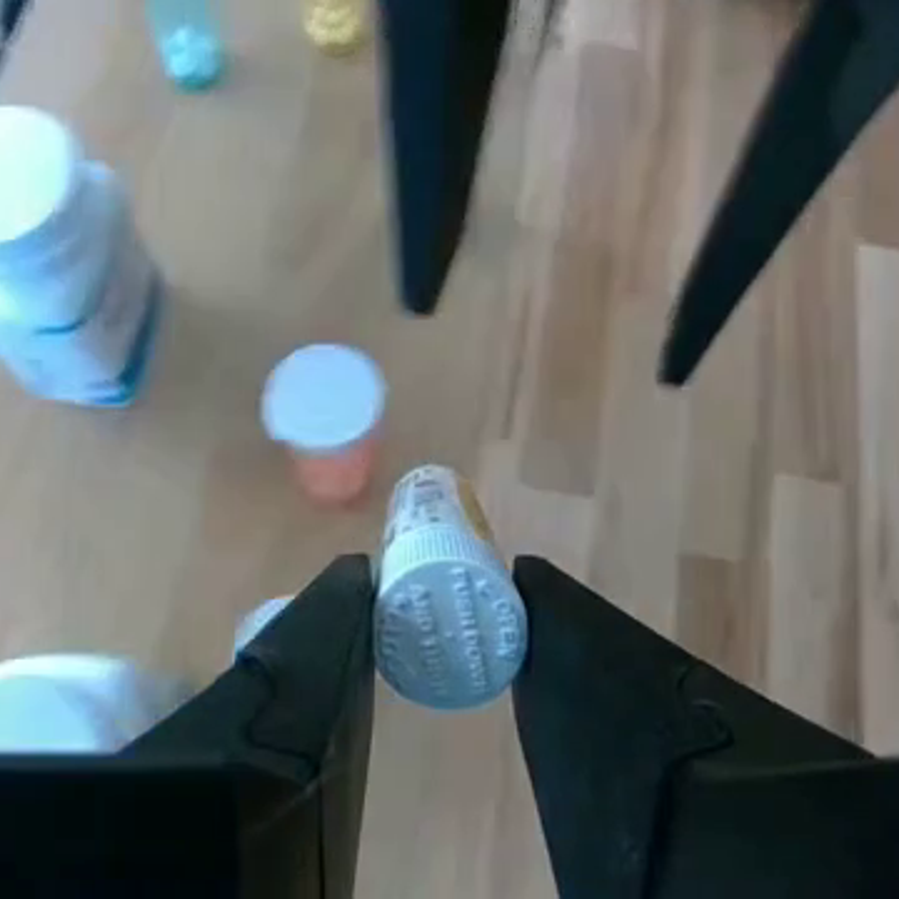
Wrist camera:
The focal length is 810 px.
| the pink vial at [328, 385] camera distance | 19.3 cm |
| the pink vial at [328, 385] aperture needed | 2.7 cm |
